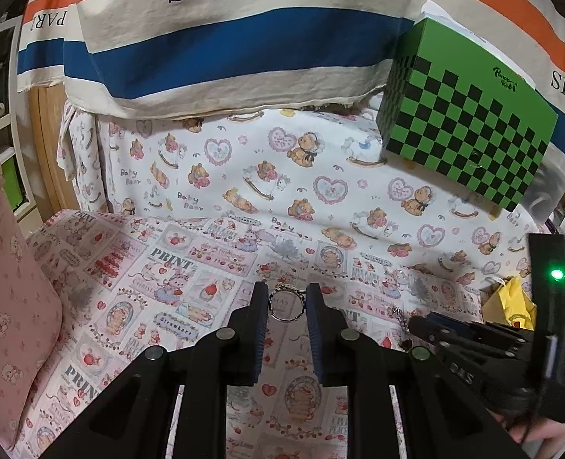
The spot at (202, 190) is how far from the camera? Measure in centimetres.

28.5 cm

Of the two, the spot at (203, 312) and the spot at (376, 125), which is closest to the camera?

the spot at (203, 312)

distance camera the spot at (118, 327)
Measure in centimetres.

15.9 cm

Judging from the image, how far is the spot at (202, 190) from the spot at (445, 393)? Measure in centimetres.

30.0 cm

Depth to the spot at (159, 110), please. Measure in centimetres.

20.6 cm

What's the camera depth reading for the spot at (298, 196)? Measure in centimetres.

25.8 cm

More than 3 cm between the camera and the spot at (445, 393)? Answer yes or no.

yes

distance the spot at (203, 312) and the spot at (298, 196)
Measure in centimetres.

15.6 cm

